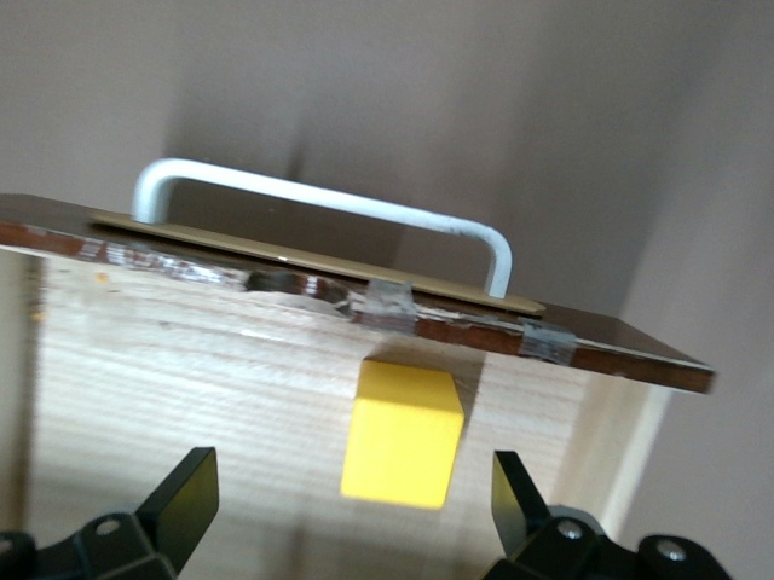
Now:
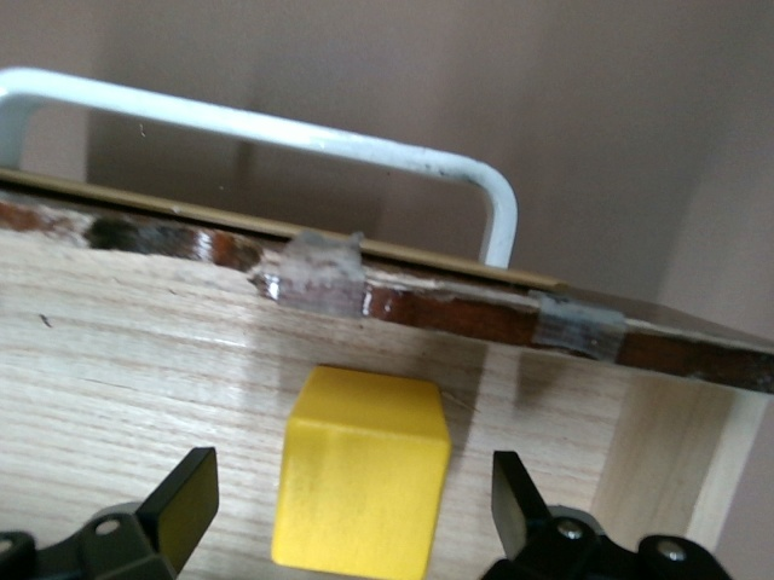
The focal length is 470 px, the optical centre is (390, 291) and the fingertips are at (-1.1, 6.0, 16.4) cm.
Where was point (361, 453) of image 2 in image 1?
[404, 423]
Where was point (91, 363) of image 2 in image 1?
[197, 356]
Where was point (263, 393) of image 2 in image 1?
[323, 379]
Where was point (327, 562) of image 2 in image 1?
[379, 494]
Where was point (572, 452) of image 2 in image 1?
[548, 424]
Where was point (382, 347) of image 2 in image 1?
[412, 347]
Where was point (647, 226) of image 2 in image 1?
[616, 244]
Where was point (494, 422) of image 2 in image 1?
[491, 401]
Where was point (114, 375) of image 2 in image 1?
[214, 365]
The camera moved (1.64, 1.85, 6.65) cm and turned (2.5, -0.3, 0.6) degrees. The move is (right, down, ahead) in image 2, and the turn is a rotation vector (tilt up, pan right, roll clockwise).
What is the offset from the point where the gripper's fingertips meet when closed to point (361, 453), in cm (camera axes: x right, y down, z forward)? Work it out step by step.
Same point in image 1: (404, 423)
Lens distortion: small
Corrected for the turn = (404, 423) rotated by (-2.5, 0.3, -0.6) degrees = (408, 445)
Shift in x = 408 − 361 = 47 px
Pixels from centre = 408 − 390 = 18 px
Depth = (focal length × move right − pixels from centre × move ahead) ÷ shift = (470 × 1.64 − 18 × 6.65) ÷ 47 = (770.8 − 119.7) ÷ 47 = 651.1 ÷ 47 = 13.9 cm
Right of the camera = (x − centre x) × depth ÷ focal length = (361 − 390) × 13.9 ÷ 470 = -0.9 cm
Down from the camera = (y − centre y) × depth ÷ focal length = (453 − 291) × 13.9 ÷ 470 = 4.8 cm
From the fingertips = (right, down, depth) − fingertips = (-0.9, 4.8, 13.9) − (-1.1, 6.0, 16.4) = (0.2, -1.2, -2.5) cm
Between the fingers? maybe
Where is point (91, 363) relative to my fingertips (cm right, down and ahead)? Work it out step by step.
Same point in image 1: (197, 356)
Lens distortion: small
Corrected for the turn = (197, 356) rotated by (-2.5, 0.3, -0.6) degrees = (199, 379)
Shift in x = 199 − 91 = 108 px
Pixels from centre = 199 − 390 = -191 px
Depth = (focal length × move right − pixels from centre × move ahead) ÷ shift = (470 × 1.64 − (-191) × 6.65) ÷ 108 = (770.8 − (-1270.15)) ÷ 108 = 2040.95 ÷ 108 = 18.9 cm
Right of the camera ≈ -12.2 cm
Down from the camera ≈ 2.9 cm
From the fingertips = (right, down, depth) − fingertips = (-12.2, 2.9, 18.9) − (-1.1, 6.0, 16.4) = (-11.1, -3.1, 2.5) cm
Between the fingers? no
